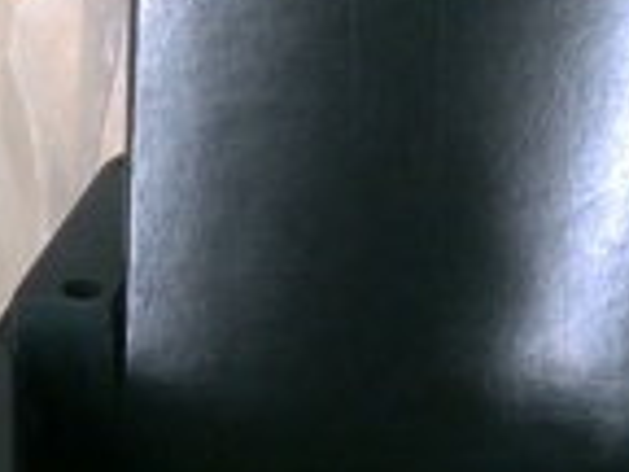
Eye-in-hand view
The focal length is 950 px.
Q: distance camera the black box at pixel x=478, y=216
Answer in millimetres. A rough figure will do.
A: 73 mm
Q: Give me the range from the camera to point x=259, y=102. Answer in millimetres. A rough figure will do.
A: 74 mm
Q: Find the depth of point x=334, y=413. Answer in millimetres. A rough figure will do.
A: 74 mm
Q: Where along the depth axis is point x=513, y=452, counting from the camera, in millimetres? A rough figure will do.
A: 74 mm
